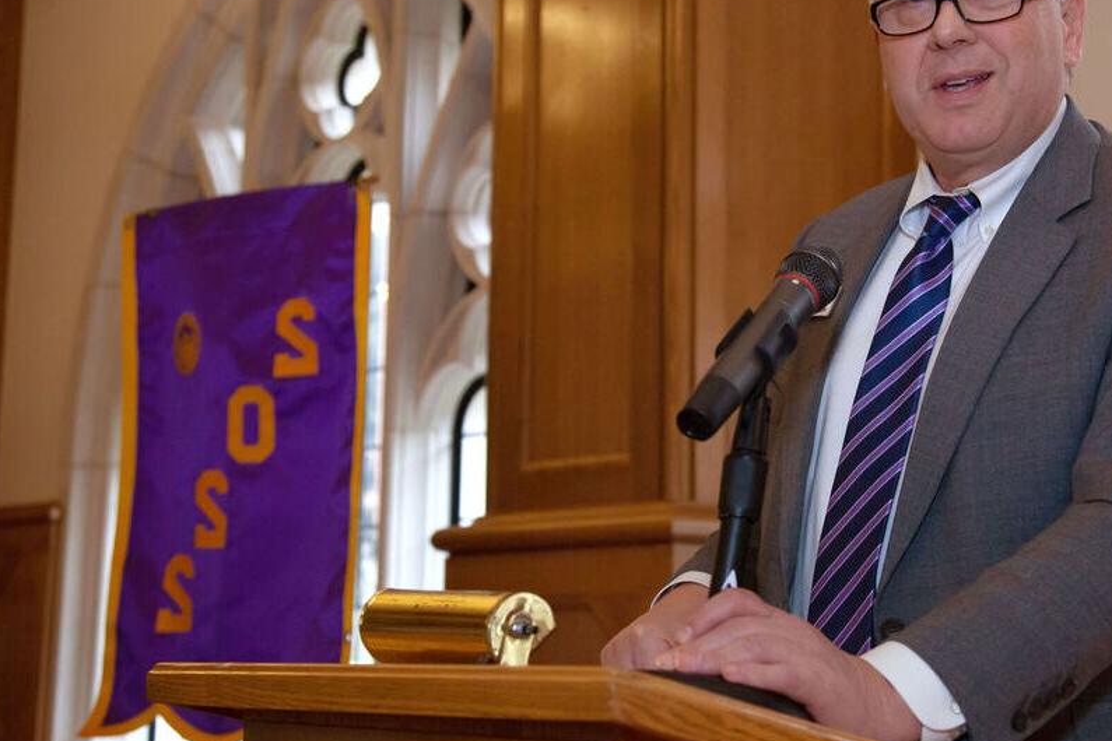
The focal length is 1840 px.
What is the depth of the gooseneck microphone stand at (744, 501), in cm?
150.5
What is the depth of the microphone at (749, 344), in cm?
142.9
